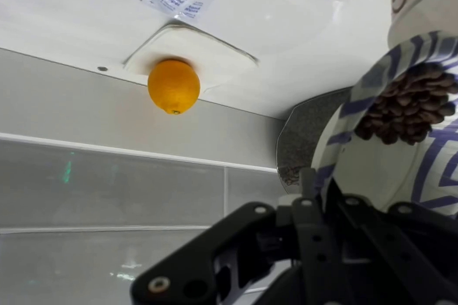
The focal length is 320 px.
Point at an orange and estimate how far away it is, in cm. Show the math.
Pixel: (173, 81)
Edge pixels: (153, 69), (195, 102)
Size in pixels = √((195 − 153)² + (102 − 69)²) = 53 px
Actual size ≈ 6.2 cm
Distance = focal length × actual size / size in pixels = 320 × 6.2 / 53 = 37.4 cm
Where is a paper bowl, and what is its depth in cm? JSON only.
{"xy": [420, 173], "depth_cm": 18.9}
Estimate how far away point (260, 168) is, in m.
0.574
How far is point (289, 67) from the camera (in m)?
0.428
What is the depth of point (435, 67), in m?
0.142
